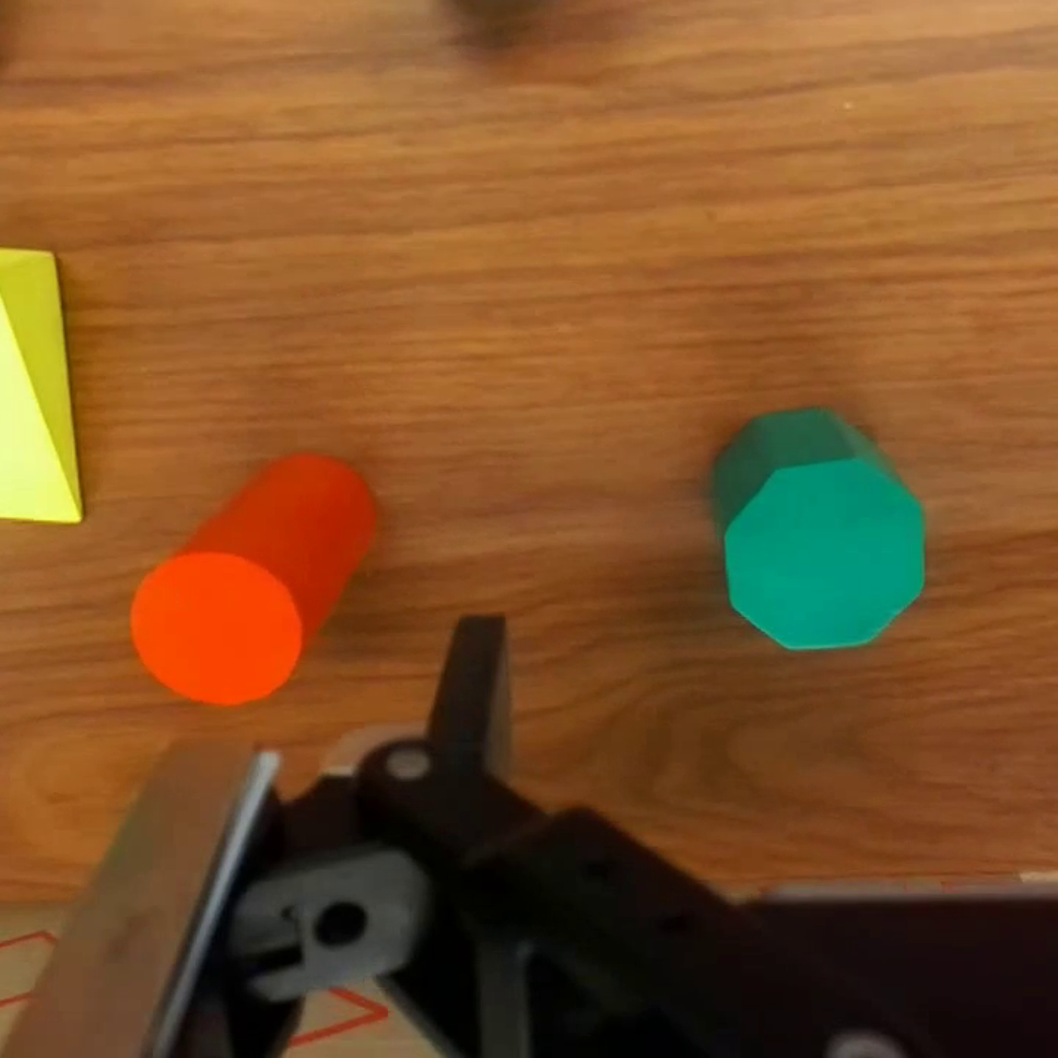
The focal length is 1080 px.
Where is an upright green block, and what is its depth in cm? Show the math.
Pixel: (825, 556)
Endpoints: (721, 538), (922, 519)
Span in pixels = √((922 − 721)² + (538 − 519)²) = 202 px
Real span ≈ 3.9 cm
Distance from the camera = focal length × real span ÷ span in pixels = 1080 × 3.9 ÷ 202 = 20.9 cm
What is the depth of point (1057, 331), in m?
0.24
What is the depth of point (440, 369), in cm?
24.7
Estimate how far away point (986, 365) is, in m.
0.24
